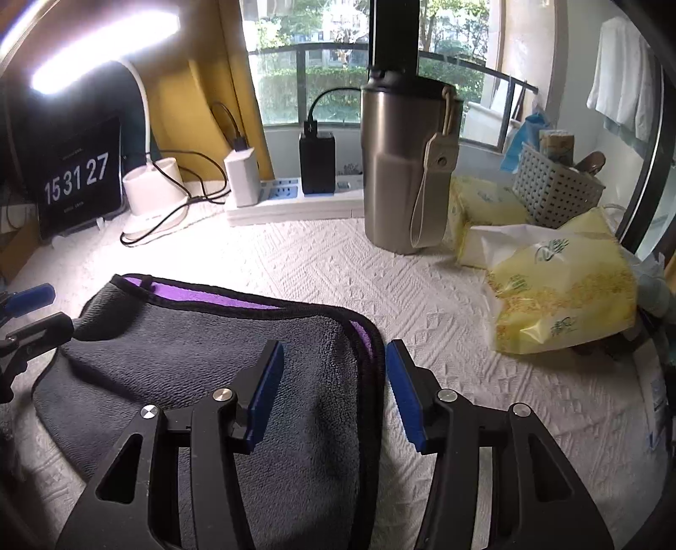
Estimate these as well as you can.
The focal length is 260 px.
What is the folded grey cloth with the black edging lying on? It is lying on the white textured cloth that covers the table.
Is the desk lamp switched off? No, the lamp is lit.
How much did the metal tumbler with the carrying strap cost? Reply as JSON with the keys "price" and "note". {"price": null, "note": "The photo can't show what the tumbler cost."}
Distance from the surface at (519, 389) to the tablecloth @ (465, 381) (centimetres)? That's roughly 4.6 cm.
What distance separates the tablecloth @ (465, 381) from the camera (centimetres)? Estimated at 15.2 cm.
